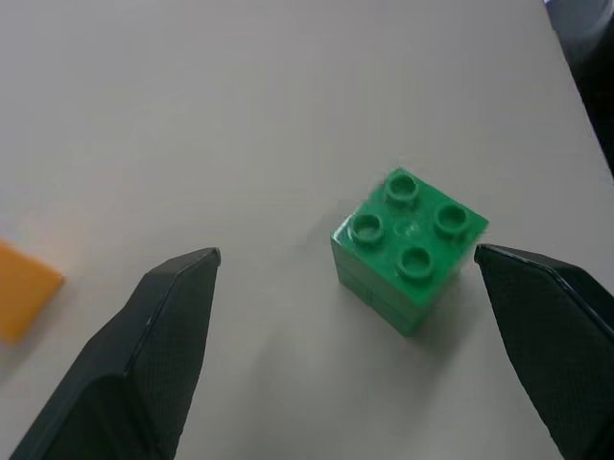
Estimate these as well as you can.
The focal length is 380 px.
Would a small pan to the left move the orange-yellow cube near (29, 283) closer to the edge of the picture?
no

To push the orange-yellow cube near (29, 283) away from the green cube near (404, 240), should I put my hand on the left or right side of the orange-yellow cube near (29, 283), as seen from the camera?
right

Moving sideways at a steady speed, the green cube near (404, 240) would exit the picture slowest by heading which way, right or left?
left

